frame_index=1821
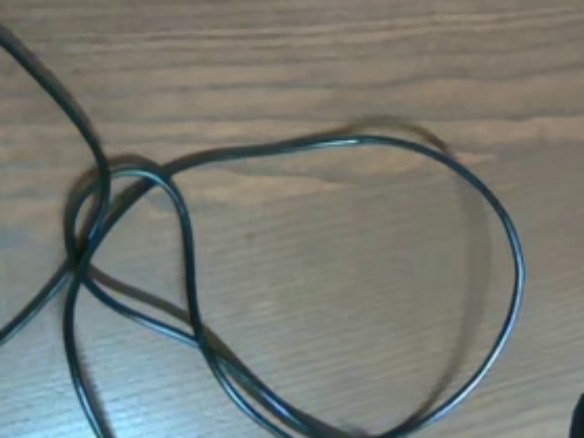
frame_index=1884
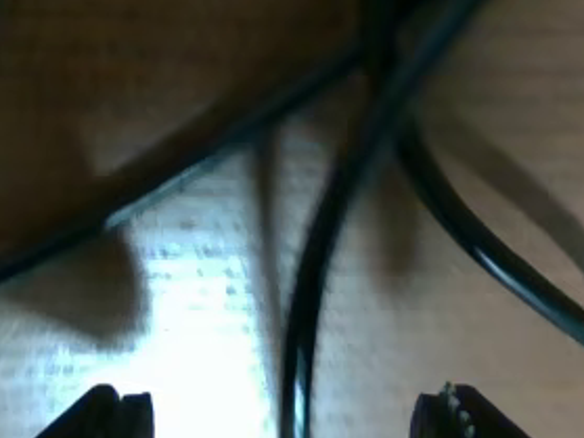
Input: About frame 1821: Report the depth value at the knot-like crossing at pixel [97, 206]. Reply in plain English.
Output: It's about 33 cm away.
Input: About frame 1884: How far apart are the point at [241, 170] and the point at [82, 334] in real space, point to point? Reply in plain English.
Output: About 4 cm.
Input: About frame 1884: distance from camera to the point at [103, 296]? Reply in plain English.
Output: It's about 10 cm away.
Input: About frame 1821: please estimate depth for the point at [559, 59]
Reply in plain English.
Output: The point at [559, 59] sits about 43 cm away.
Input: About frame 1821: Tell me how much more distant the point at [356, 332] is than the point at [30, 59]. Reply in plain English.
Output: 6 cm, approximately.
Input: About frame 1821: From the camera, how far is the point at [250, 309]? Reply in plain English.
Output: 35 cm, roughly.
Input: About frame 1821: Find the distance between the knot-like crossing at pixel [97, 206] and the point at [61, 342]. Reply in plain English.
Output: roughly 7 cm
